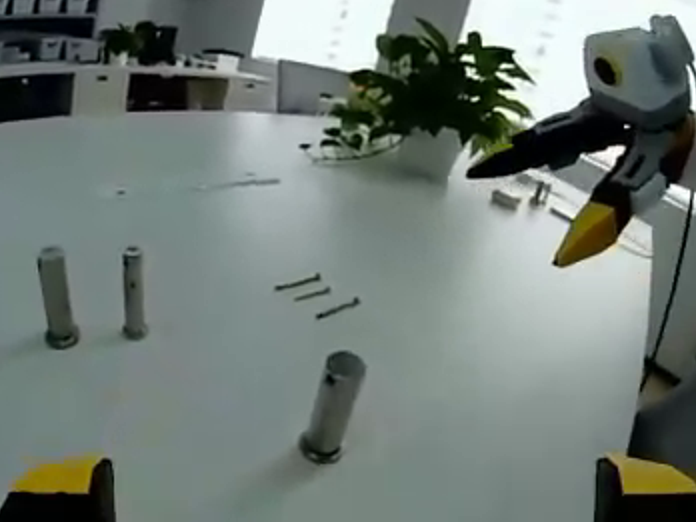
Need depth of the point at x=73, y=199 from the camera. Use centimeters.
It's 43.2 centimeters away.
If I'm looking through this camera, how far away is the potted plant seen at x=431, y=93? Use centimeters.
The potted plant seen at x=431, y=93 sits about 85.7 centimeters away.
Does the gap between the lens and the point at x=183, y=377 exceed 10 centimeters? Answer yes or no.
Yes
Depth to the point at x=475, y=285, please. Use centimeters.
Estimated at 47.6 centimeters.
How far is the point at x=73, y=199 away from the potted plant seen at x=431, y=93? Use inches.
Estimated: 28.6 inches.
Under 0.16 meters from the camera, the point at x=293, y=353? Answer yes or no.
No
